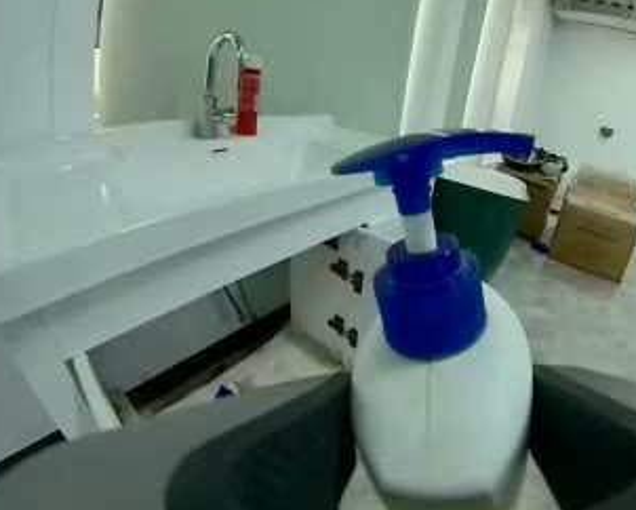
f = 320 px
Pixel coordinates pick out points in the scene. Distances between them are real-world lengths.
dist pixel (279, 146) to pixel (371, 76)? Answer: About 872 millimetres.
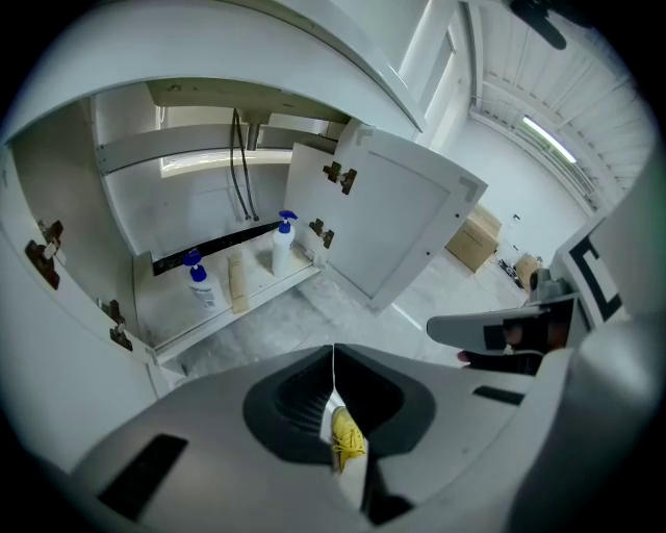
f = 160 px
dist pixel (227, 178) to pixel (446, 269)? Answer: About 1801 millimetres.
